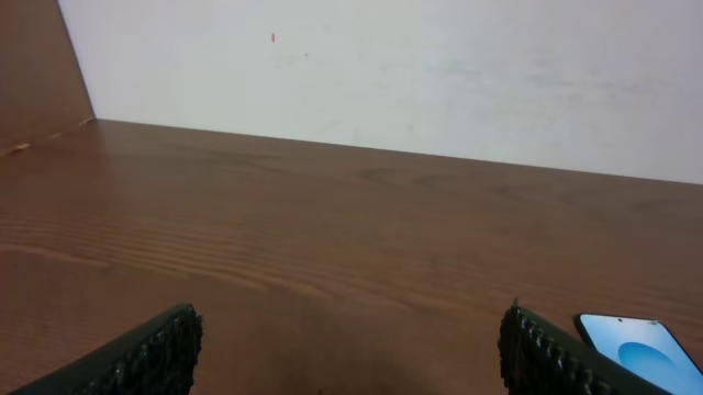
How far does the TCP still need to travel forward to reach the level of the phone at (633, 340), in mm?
Roughly 143 mm
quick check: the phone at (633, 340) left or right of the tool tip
Right
